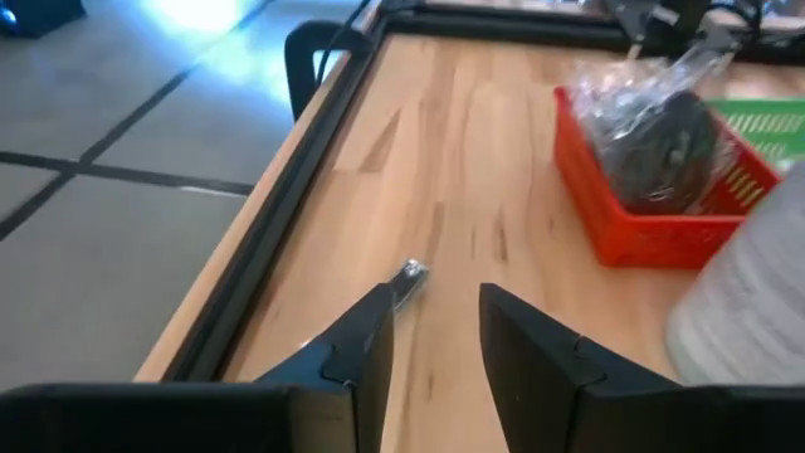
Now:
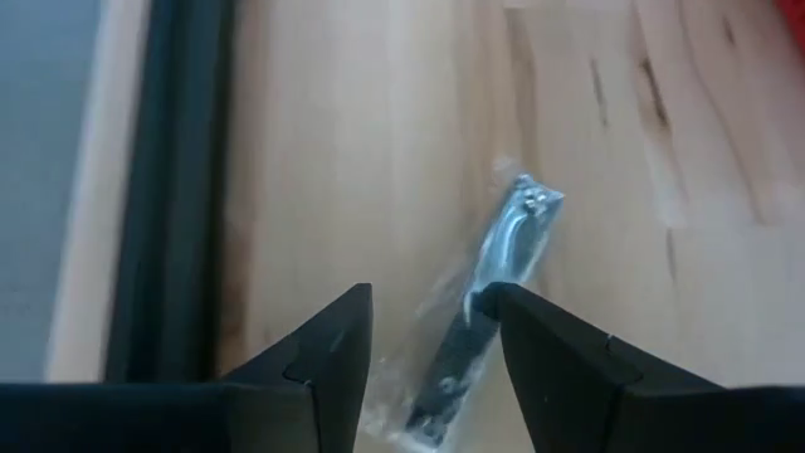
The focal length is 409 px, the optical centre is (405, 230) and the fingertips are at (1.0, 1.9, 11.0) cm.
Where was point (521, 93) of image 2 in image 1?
[433, 237]
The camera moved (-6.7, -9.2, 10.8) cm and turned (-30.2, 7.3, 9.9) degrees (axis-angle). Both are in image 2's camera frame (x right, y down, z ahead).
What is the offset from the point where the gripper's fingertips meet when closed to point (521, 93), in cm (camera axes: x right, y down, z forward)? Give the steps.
In image 1: (433, 237)
Lens distortion: small
Corrected for the turn = (433, 237) rotated by (30.2, -7.3, -9.9) degrees = (360, 1)
Disparity in x = 360 - 521 = -161 px
Pixels from centre = 360 - 405 = -45 px
Depth = (focal length · move right - pixels from centre · move ahead) / disparity = (409 · (-6.7) - (-45) · 10.8) / (-161) = (-2740.3 - (-486)) / (-161) = -2254.3 / (-161) = 14.0 cm
Right of the camera = (x - centre x) · depth / focal length = (521 - 405) · 14.0 / 409 = 4.0 cm
Down from the camera = (y - centre y) · depth / focal length = (93 - 230) · 14.0 / 409 = -4.7 cm
From the fingertips = (right, down, depth) - fingertips = (4.0, -4.7, 14.0) - (1.0, 1.9, 11.0) = (3.0, -6.6, 3.0) cm
Is that point where the fingertips would close? no
